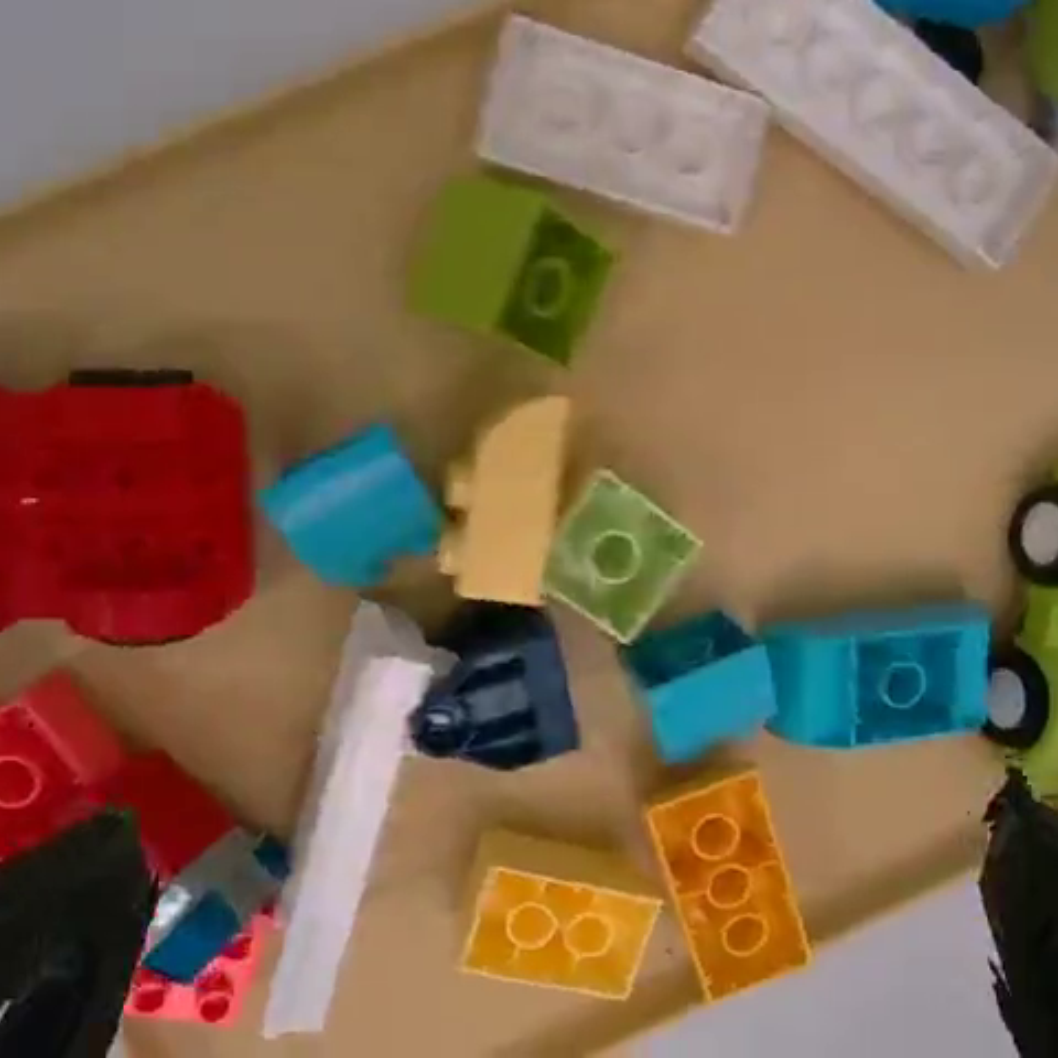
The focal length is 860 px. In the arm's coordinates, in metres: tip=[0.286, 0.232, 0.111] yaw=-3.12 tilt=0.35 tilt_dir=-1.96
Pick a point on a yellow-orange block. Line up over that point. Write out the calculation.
Yellow-orange block: pixel (563, 915)
Spot straight below the gripper: (499, 619)
Offset right in the picture ≈ 0.016 m
Offset up in the picture ≈ -0.083 m
Picture right, in the arm's axes = (cos(yaw), sin(yaw)) = (cos(-3.12), sin(-3.12)) = (-1.000, -0.022)
Picture up, in the arm's axes = (-sin(yaw), cos(yaw)) = (0.022, -1.000)
Move = offset right × picture right + offset up × picture up = 0.016 × (-1.000, -0.022) + (-0.083) × (0.022, -1.000) = (-0.018, 0.083) m
New position = tip + move = (0.286, 0.232) + (-0.018, 0.083) = (0.268, 0.315) m
Distance to move = √((-0.018)² + 0.083²) = 0.085 m
Lined up before the move (within 0.02 m)? 0.085 ≥ 0.02, so no
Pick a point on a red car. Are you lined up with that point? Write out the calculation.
Red car: pixel (40, 512)
Spot straight below the gripper: (499, 619)
Offset right in the picture ≈ -0.098 m
Offset up in the picture ≈ 0.027 m
Picture right, in the arm's axes = (cos(yaw), sin(yaw)) = (cos(-3.12), sin(-3.12)) = (-1.000, -0.022)
Picture up, in the arm's axes = (-sin(yaw), cos(yaw)) = (0.022, -1.000)
Move = offset right × picture right + offset up × picture up = -0.098 × (-1.000, -0.022) + 0.027 × (0.022, -1.000) = (0.099, -0.025) m
New position = tip + move = (0.286, 0.232) + (0.099, -0.025) = (0.385, 0.207) m
Distance to move = √(0.099² + (-0.025)²) = 0.102 m
Lined up (within 0.02 m)? 0.102 ≥ 0.02, so no
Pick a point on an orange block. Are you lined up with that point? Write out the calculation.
Orange block: pixel (728, 880)
Spot straight below the gripper: (499, 619)
Offset right in the picture ≈ 0.063 m
Offset up in the picture ≈ -0.079 m
Picture right, in the arm's axes = (cos(yaw), sin(yaw)) = (cos(-3.12), sin(-3.12)) = (-1.000, -0.022)
Picture up, in the arm's axes = (-sin(yaw), cos(yaw)) = (0.022, -1.000)
Move = offset right × picture right + offset up × picture up = 0.063 × (-1.000, -0.022) + (-0.079) × (0.022, -1.000) = (-0.065, 0.078) m
New position = tip + move = (0.286, 0.232) + (-0.065, 0.078) = (0.221, 0.310) m
Distance to move = √((-0.065)² + 0.078²) = 0.102 m
Lined up (within 0.02 m)? 0.102 ≥ 0.02, so no
